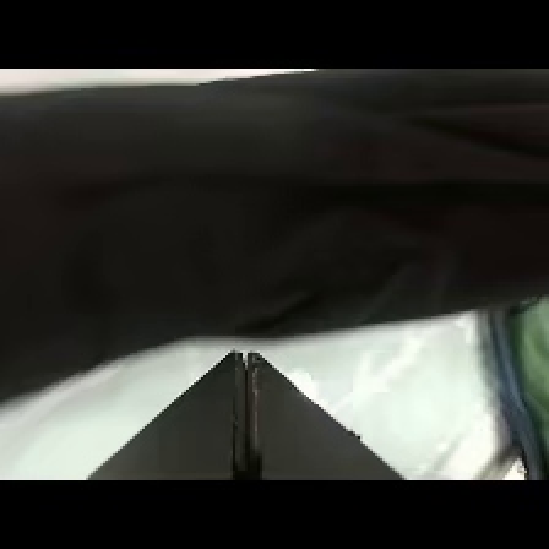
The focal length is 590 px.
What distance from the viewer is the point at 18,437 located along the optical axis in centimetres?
27.1

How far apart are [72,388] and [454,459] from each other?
0.39 metres

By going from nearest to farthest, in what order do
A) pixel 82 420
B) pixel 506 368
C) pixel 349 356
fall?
pixel 82 420 → pixel 349 356 → pixel 506 368

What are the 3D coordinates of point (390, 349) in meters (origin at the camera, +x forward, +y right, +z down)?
(0.473, 0.108, 0.052)

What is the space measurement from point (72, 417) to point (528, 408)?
0.50m

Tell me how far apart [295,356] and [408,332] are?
0.14m

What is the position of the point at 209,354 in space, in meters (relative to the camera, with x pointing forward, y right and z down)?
(0.345, -0.027, 0.041)

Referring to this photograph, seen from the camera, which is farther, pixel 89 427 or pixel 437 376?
pixel 437 376

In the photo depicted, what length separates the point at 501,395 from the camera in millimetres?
605

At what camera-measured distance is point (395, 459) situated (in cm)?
48.1

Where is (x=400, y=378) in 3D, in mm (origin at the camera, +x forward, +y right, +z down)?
(482, 119, 78)

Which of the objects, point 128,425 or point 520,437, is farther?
point 520,437

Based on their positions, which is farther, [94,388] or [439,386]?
[439,386]

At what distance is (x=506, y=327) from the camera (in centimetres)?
59.6

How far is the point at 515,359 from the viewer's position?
60.2 cm

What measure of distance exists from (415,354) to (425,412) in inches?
2.17

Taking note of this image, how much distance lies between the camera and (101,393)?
29.9 cm

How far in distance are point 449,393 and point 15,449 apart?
1.290 feet

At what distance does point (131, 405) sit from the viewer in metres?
0.31

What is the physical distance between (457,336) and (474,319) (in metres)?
0.04

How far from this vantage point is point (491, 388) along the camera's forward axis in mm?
591

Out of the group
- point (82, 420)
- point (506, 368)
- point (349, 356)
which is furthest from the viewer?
point (506, 368)

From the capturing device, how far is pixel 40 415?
278 mm
